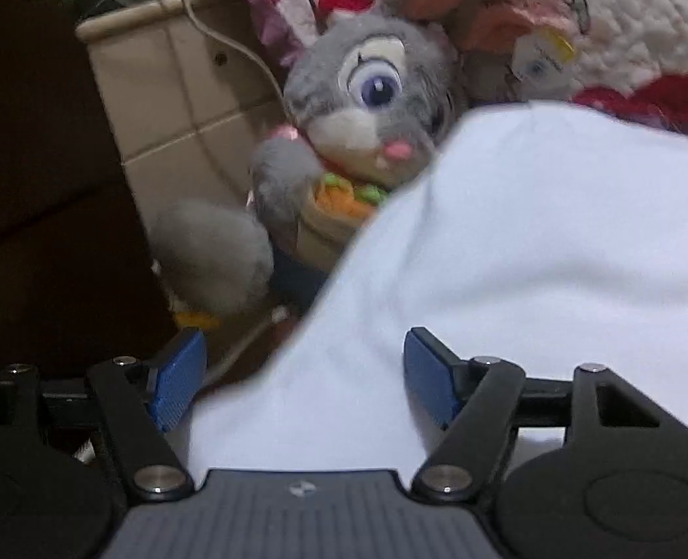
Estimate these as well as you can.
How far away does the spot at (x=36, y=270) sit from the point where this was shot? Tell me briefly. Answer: Looks like 26.4 cm.
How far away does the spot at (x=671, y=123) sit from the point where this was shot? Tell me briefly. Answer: Looks like 36.7 cm.
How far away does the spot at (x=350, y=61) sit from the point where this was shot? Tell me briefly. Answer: Looks like 41.3 cm.
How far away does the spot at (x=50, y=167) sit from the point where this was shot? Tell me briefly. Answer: Looks like 24.6 cm.
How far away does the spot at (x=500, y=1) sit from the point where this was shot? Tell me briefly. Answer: Looks like 37.6 cm.
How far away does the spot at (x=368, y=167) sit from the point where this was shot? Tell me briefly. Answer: Looks like 40.9 cm.
